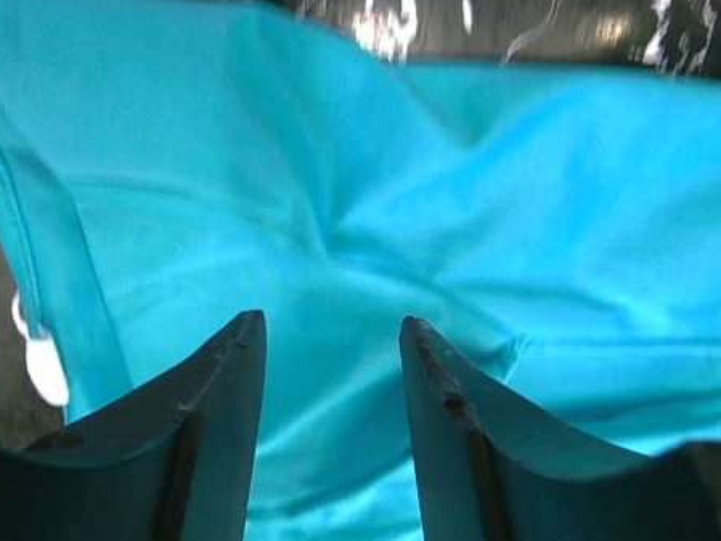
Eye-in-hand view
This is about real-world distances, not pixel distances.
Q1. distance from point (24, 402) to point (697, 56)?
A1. roughly 27.2 centimeters

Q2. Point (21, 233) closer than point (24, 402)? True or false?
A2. true

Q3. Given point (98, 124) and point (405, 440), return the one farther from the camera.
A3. point (405, 440)

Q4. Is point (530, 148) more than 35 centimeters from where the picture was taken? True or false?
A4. false

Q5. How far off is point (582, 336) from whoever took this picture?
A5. roughly 24.1 centimeters

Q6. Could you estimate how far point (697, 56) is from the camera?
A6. roughly 21.4 centimeters

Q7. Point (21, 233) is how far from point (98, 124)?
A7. roughly 4.6 centimeters

